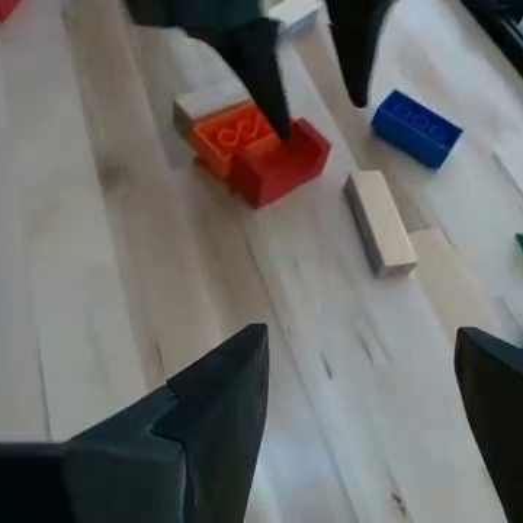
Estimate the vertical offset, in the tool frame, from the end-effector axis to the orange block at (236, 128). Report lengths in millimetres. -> You'd move 29 mm up.
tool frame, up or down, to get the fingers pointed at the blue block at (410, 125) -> It's up.
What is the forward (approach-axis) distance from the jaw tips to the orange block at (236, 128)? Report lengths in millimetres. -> 231 mm along the approach axis.
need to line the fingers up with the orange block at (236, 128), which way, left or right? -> The orange block at (236, 128)? left.
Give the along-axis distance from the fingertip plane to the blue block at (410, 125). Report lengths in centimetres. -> 27.8 cm forward.
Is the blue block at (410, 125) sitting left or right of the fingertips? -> It's right for the blue block at (410, 125).
